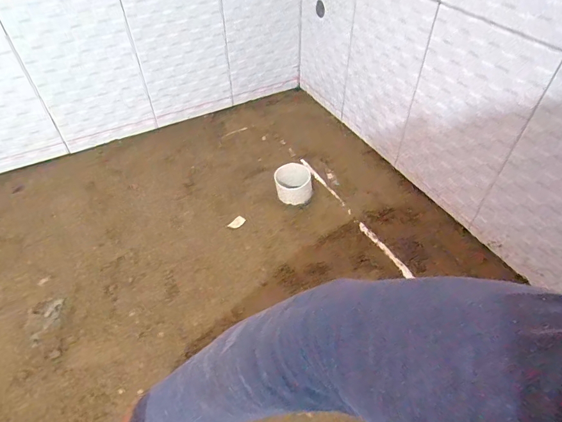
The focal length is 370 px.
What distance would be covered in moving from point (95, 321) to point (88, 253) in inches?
7.22

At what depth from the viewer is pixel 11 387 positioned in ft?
2.072

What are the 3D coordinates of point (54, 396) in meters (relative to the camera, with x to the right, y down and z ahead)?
(-0.386, 0.317, 0.625)

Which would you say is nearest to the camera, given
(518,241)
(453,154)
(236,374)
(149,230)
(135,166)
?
(236,374)

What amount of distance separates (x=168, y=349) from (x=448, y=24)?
80.8 centimetres

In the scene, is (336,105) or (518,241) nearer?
(518,241)

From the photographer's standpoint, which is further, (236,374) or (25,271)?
(25,271)

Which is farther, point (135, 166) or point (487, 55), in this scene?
point (135, 166)

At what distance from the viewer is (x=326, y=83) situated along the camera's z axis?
1148mm

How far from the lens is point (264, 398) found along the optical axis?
0.977ft

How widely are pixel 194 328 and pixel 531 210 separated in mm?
658

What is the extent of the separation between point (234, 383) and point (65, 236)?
735 millimetres

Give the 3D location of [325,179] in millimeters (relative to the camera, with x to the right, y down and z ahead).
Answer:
(123, -87, 1002)

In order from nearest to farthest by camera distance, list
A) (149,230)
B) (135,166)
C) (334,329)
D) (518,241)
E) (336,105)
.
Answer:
(334,329), (518,241), (149,230), (135,166), (336,105)

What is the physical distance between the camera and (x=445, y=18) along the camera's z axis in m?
0.701

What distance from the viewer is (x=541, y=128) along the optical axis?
59.6 cm

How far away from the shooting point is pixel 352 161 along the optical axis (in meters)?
1.049

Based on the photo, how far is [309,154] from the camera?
1.064 meters

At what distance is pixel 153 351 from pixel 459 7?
0.842 meters

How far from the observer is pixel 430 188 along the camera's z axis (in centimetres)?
88.5

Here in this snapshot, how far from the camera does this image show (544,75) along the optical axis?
0.572 metres

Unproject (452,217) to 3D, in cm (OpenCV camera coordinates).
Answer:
(40.2, 1.4, 85.9)

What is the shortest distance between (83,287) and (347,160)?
734 mm
